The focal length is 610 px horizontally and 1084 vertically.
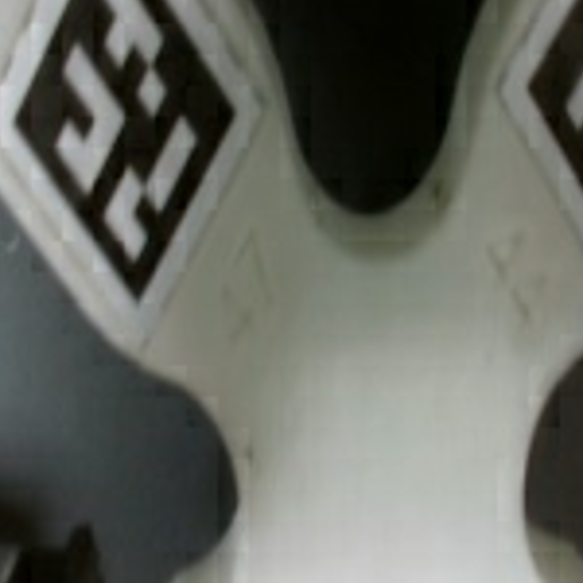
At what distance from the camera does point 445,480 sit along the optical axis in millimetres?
86

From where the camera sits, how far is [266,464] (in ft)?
0.28

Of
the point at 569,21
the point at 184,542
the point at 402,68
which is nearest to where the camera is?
the point at 569,21

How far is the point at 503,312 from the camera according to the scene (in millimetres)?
81

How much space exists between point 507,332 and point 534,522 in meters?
0.06

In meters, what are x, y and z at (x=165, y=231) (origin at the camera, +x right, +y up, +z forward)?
(-0.016, 0.004, 0.080)

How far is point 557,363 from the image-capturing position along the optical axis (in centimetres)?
8.2

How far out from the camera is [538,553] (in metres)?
0.09

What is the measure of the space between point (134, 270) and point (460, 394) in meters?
0.04

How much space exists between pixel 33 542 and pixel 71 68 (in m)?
0.08

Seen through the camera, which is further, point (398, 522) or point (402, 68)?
point (402, 68)

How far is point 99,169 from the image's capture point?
79mm

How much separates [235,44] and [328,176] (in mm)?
44

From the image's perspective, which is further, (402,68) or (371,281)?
(402,68)

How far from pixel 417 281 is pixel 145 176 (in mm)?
36

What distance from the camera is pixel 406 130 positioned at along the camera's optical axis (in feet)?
0.38

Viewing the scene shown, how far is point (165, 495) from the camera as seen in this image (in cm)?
13.3

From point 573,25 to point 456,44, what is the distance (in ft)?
0.13

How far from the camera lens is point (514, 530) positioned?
8.7 centimetres

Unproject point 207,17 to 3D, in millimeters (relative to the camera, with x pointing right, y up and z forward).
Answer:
(-10, 19, 76)

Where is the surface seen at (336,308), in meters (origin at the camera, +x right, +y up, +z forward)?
(0.006, -0.001, 0.081)

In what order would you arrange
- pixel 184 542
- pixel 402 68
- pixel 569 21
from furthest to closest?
pixel 184 542 > pixel 402 68 > pixel 569 21

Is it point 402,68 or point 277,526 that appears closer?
point 277,526
